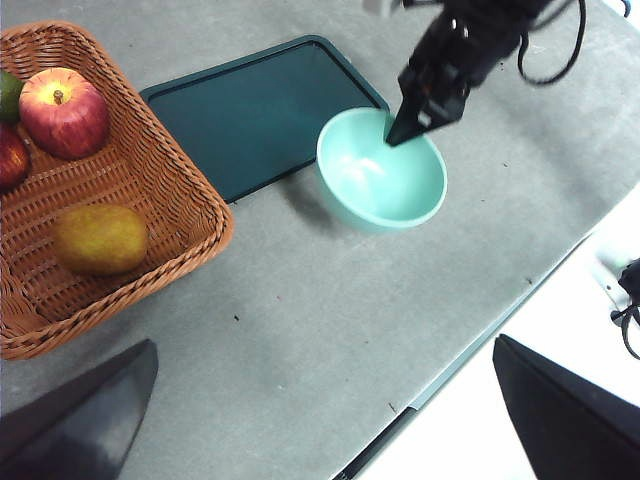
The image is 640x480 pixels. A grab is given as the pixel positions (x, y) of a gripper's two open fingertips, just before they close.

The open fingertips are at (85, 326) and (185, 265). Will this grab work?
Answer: No

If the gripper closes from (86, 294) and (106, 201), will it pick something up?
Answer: Yes

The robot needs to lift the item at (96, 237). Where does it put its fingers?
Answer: [[43, 244], [158, 245]]

